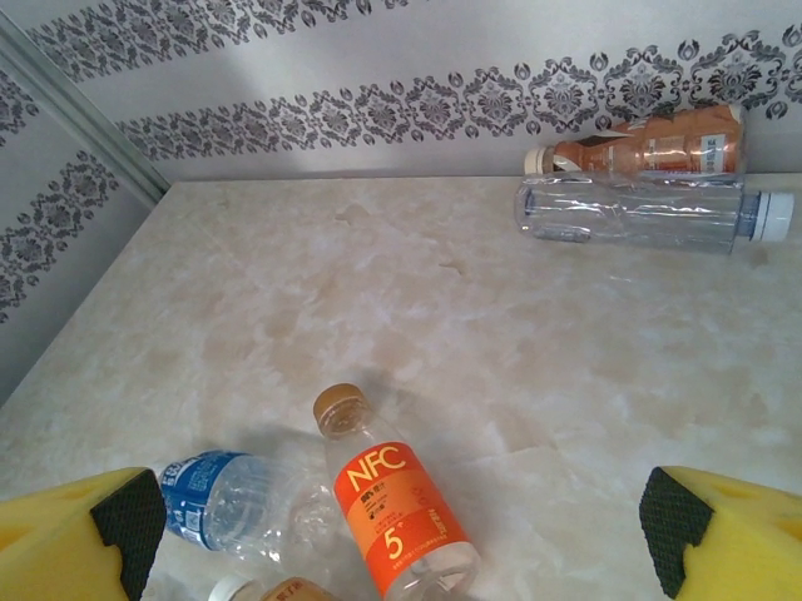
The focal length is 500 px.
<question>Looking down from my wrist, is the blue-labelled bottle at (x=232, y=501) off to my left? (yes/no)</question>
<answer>Yes.</answer>
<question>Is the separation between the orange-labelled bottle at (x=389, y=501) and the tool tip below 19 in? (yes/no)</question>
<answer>Yes.</answer>
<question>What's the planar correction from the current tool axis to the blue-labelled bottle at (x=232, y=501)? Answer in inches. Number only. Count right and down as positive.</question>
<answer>-4.5, 7.5</answer>
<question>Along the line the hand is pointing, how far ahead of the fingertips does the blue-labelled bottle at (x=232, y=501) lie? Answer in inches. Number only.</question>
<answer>6.8</answer>
